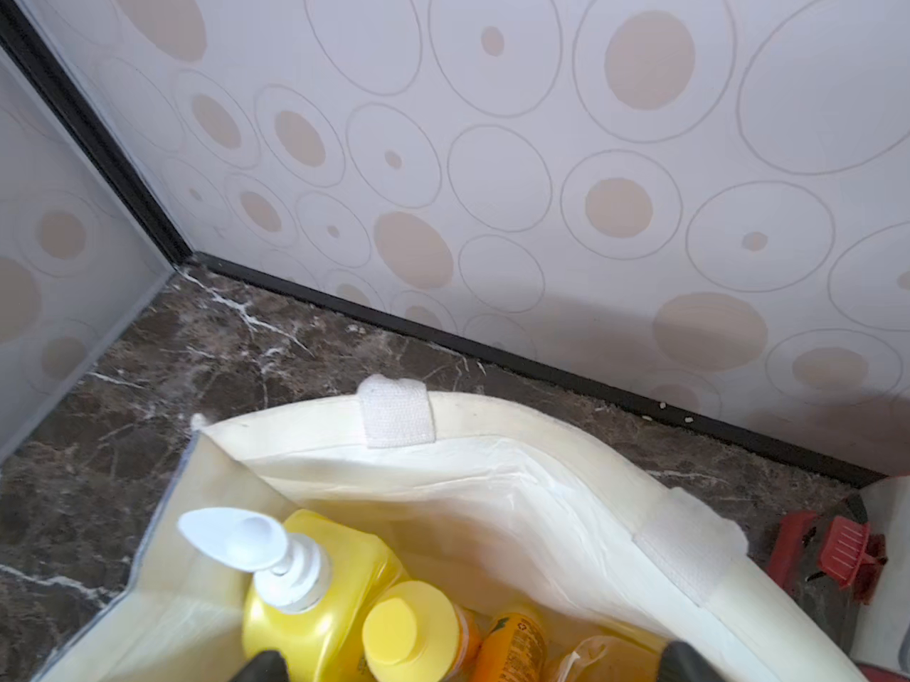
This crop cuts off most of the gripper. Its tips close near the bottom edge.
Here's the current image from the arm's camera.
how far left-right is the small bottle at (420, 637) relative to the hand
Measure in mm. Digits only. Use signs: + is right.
-27
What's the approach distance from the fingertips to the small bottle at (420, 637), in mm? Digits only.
97
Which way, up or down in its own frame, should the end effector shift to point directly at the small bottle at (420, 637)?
down
